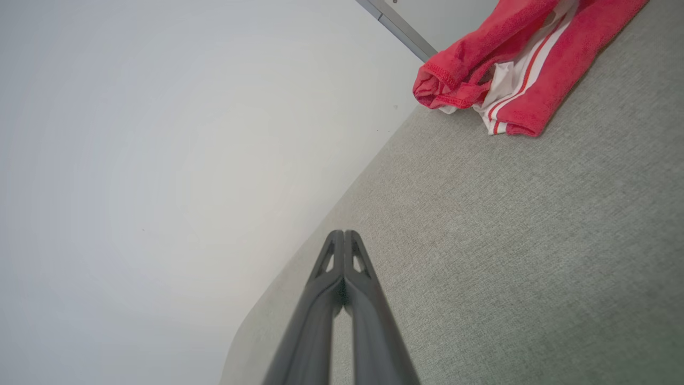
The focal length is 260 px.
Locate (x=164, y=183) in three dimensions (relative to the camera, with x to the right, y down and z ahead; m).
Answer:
(-0.441, -0.071, 0.649)

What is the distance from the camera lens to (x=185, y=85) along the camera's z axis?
0.542 metres

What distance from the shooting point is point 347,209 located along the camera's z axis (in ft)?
1.330

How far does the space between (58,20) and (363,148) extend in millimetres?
640

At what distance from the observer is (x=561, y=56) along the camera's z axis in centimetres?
18.6

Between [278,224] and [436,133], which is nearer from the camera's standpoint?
[436,133]

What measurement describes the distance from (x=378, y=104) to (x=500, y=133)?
428 millimetres

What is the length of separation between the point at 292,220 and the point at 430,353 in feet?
1.971

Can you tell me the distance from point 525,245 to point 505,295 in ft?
0.109

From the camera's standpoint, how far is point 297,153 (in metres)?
0.642

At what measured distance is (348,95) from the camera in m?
0.581

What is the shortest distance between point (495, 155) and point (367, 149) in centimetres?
46.4

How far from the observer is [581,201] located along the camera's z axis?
0.144 meters

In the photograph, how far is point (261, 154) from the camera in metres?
0.636

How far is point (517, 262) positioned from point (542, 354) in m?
0.051

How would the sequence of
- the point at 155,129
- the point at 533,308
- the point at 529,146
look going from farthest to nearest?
the point at 155,129
the point at 529,146
the point at 533,308

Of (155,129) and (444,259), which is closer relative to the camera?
(444,259)

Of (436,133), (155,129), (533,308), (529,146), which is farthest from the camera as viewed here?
(155,129)

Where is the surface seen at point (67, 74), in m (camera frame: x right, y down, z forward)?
(-0.550, -0.276, 0.496)

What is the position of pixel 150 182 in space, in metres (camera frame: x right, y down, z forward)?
(-0.474, -0.074, 0.642)

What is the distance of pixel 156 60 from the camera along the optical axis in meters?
0.512

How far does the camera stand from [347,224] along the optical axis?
380mm

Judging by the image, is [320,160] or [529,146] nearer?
[529,146]
